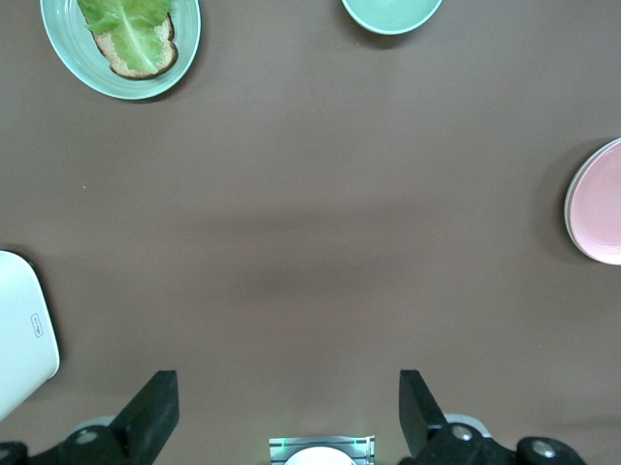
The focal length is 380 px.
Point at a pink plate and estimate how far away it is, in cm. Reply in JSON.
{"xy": [596, 202], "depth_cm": 56.3}
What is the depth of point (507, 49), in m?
0.510
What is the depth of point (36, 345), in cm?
56.9
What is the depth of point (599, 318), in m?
0.623
